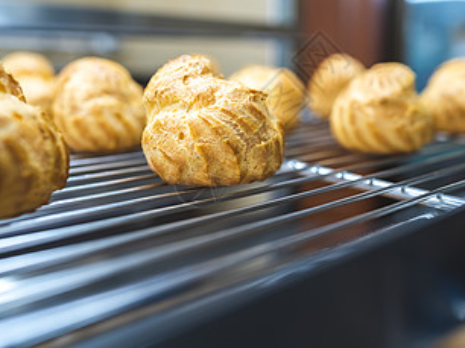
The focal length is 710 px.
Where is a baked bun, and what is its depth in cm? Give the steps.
Pixel: (208, 126)
Endpoints: (146, 88), (277, 169)
Size in the image = sqrt((277 - 146)**2 + (169 - 88)**2) = 154 px
Real size ~ 7.5 cm
Distance = focal length * real size / size in the image = 710 * 7.5 / 154 = 34.6 cm
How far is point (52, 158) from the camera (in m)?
0.295
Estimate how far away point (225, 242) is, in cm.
27.6
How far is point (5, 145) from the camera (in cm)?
27.8
